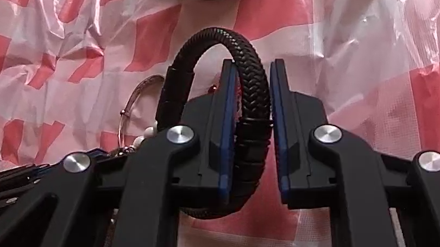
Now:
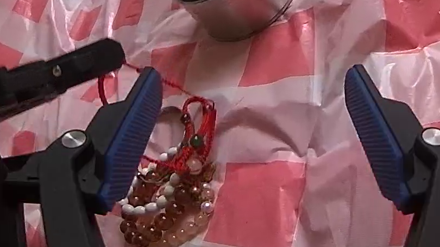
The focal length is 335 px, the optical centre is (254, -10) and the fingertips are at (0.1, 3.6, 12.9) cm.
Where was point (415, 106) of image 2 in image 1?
[438, 41]
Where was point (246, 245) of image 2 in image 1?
[241, 232]
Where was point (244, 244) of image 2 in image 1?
[239, 230]
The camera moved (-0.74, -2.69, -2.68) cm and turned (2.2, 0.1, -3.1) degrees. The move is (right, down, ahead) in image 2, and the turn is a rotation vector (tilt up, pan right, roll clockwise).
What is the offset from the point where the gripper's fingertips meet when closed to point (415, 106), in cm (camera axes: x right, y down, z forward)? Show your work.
Match in image 1: (438, 41)
Lens distortion: too large to triangulate
Depth ≈ 13.9 cm
Right of the camera ≈ 7.7 cm
Down from the camera ≈ 5.5 cm
From the fingertips = (right, down, depth) - fingertips = (7.7, 5.5, 13.9) - (0.1, 3.6, 12.9) = (7.6, 1.9, 1.0) cm
Between the fingers? no
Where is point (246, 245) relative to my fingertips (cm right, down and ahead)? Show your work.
Match in image 1: (241, 232)
Lens distortion: too large to triangulate
Depth ≈ 13.3 cm
Right of the camera ≈ -0.4 cm
Down from the camera ≈ 12.9 cm
From the fingertips = (right, down, depth) - fingertips = (-0.4, 12.9, 13.3) - (0.1, 3.6, 12.9) = (-0.5, 9.3, 0.4) cm
Between the fingers? no
